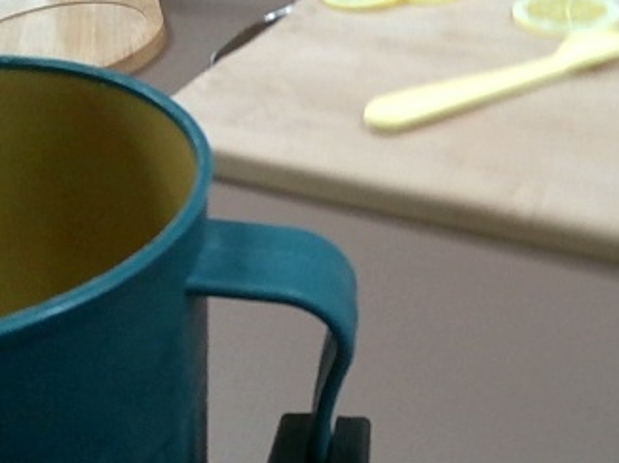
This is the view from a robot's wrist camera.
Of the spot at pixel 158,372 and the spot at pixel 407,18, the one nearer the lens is the spot at pixel 158,372.
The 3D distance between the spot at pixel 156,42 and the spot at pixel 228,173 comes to 6.4 inches.
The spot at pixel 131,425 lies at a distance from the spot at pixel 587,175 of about 8.9 inches.
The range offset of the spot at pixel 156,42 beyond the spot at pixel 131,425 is 13.7 inches.
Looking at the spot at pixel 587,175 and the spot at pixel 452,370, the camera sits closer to the spot at pixel 452,370.
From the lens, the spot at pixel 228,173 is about 13.1 inches away.
